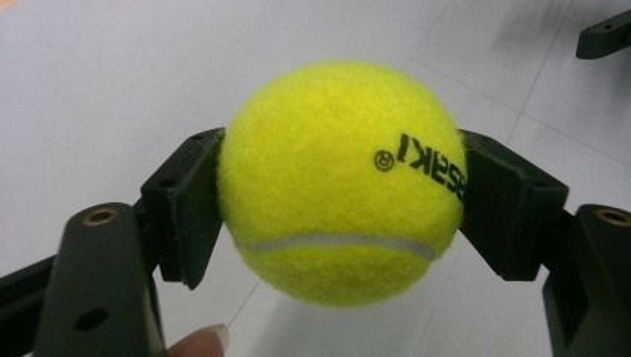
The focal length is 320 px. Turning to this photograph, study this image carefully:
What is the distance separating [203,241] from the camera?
0.287 feet

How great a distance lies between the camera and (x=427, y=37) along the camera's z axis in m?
0.27

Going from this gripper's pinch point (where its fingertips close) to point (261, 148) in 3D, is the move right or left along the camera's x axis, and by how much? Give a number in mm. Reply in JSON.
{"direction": "left", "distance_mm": 18}

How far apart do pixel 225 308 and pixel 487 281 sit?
0.498 ft

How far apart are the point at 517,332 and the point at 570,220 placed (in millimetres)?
137

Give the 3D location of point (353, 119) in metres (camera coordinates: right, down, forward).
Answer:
(0.009, -0.014, 0.077)

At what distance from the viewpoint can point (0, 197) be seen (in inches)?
7.69

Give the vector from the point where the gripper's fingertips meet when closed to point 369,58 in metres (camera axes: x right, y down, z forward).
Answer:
(0.038, -0.091, 0.149)

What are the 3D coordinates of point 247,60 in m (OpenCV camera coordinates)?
(-0.053, -0.092, 0.250)

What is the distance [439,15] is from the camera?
0.930 feet

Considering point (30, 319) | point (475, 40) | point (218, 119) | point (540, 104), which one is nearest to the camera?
point (30, 319)

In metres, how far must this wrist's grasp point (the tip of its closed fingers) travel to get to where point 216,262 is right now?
0.11

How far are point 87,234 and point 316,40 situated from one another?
0.24 meters

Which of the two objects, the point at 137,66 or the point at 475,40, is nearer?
the point at 137,66

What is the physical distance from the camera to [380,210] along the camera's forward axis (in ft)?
0.25

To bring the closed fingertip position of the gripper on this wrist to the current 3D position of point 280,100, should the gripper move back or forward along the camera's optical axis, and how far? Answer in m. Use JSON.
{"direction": "back", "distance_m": 0.025}

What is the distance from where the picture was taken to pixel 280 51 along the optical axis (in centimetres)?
25.5

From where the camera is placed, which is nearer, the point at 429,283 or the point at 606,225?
the point at 606,225

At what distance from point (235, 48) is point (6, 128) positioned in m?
0.17

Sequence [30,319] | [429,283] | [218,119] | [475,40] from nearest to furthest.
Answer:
1. [30,319]
2. [429,283]
3. [218,119]
4. [475,40]

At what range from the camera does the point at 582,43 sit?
197 mm

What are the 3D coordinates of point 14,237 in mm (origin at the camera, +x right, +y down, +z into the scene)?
(-174, 34, 186)

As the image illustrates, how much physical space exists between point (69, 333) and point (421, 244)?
7.2 cm

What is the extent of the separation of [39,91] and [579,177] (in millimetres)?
386

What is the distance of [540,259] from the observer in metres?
0.08

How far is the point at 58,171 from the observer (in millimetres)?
204

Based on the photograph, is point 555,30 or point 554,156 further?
point 555,30
